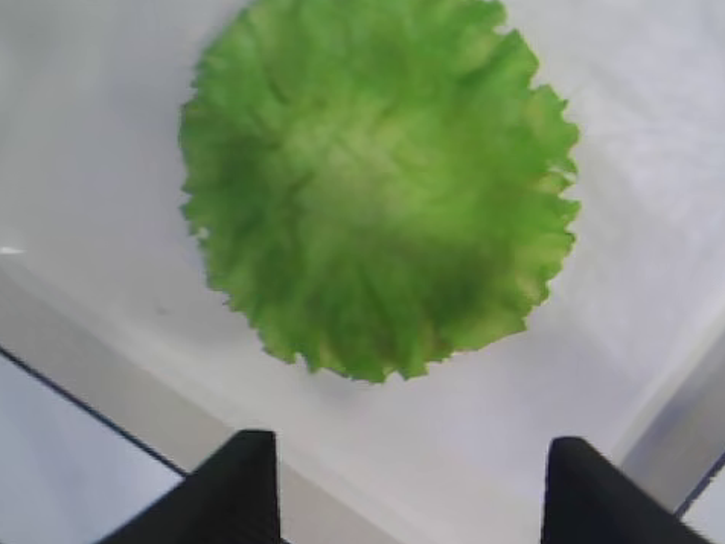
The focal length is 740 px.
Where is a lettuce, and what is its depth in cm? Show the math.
Location: (381, 168)
Edges: (188, 179), (573, 179)
Apparent span = 573 - 188 = 385 px
Physical span ≈ 11.3 cm
Distance = focal length · physical span / apparent span = 740 · 11.3 / 385 = 21.7 cm
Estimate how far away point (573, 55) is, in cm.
20.7
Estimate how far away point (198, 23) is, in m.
0.228
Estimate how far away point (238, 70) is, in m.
0.211
